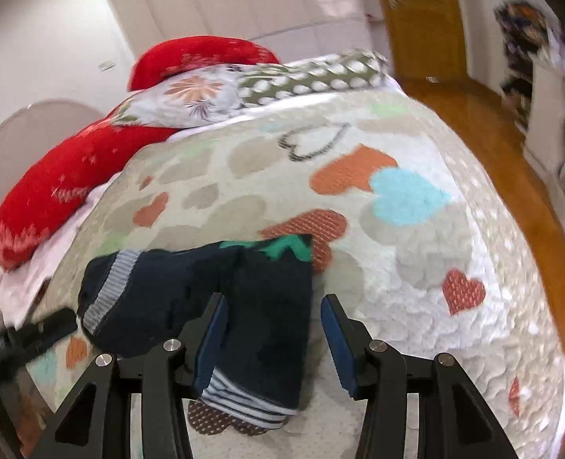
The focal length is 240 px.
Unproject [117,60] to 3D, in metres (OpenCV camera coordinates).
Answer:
(-1.525, -1.618, 1.431)

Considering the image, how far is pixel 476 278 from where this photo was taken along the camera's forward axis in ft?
0.526

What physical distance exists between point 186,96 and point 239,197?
505mm

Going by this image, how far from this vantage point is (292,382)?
0.134 metres

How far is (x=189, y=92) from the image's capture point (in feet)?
2.026

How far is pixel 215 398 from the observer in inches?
5.16

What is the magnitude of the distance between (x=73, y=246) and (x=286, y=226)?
0.519m

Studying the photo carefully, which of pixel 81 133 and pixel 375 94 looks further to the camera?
pixel 81 133

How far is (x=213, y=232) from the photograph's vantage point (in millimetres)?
300

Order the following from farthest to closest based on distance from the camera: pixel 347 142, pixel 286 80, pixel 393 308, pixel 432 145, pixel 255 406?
pixel 286 80 → pixel 347 142 → pixel 432 145 → pixel 393 308 → pixel 255 406

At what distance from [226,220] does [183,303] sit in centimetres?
13.2

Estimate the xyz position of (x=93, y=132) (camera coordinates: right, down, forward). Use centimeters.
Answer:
(-64.3, -34.2, 58.3)

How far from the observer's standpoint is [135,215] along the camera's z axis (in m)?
0.405

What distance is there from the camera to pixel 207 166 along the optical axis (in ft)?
1.430

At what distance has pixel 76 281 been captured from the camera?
1.073 feet

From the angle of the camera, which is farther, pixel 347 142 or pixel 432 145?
pixel 347 142

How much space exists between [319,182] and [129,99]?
0.739m
